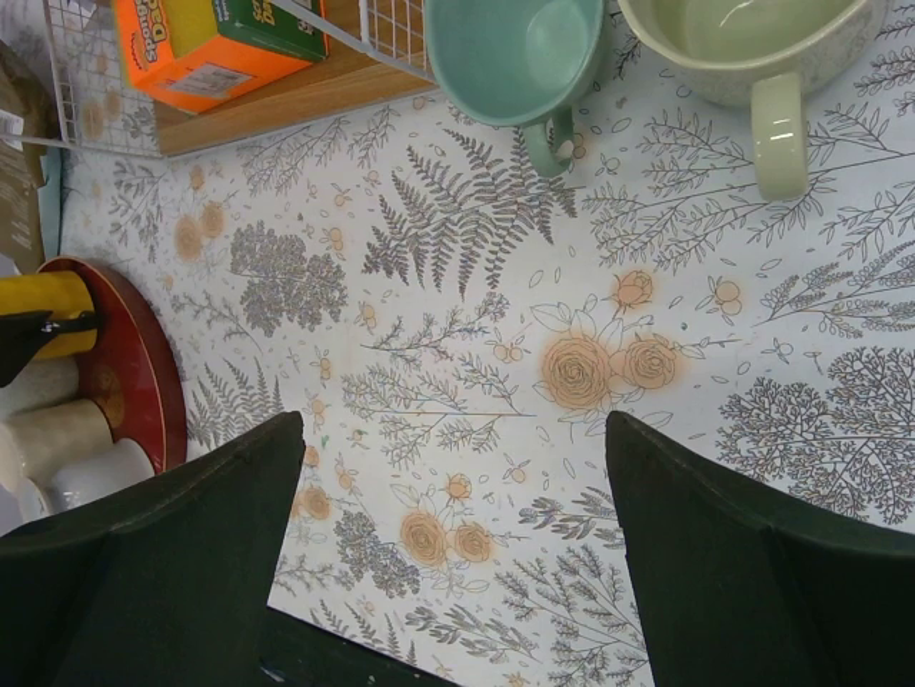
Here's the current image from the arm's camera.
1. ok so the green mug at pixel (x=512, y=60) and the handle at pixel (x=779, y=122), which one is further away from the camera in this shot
The green mug.
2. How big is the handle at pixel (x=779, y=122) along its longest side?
3.9 cm.
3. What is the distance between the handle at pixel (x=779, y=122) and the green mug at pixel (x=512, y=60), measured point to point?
15.5 cm.
